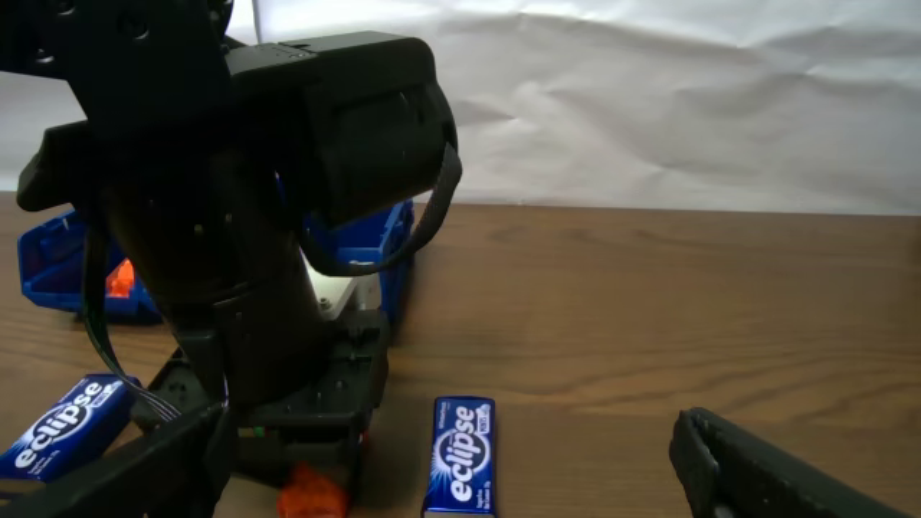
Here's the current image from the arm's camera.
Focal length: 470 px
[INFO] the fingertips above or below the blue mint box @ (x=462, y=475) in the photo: above
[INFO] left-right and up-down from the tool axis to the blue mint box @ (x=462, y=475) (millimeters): 1 right / 145 down
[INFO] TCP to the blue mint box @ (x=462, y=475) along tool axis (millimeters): 94
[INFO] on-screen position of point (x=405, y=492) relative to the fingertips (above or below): below
